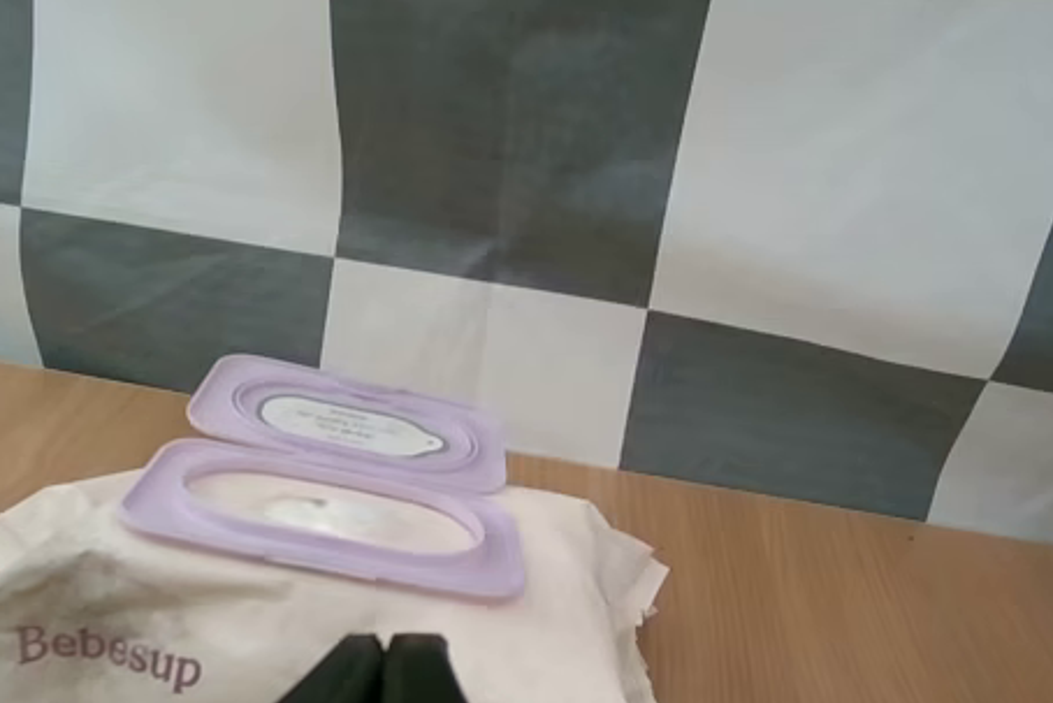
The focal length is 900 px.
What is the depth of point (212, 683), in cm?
23.4
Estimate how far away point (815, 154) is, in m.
0.374
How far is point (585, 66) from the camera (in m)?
0.371
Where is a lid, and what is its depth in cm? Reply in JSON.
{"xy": [263, 402], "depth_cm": 32.0}
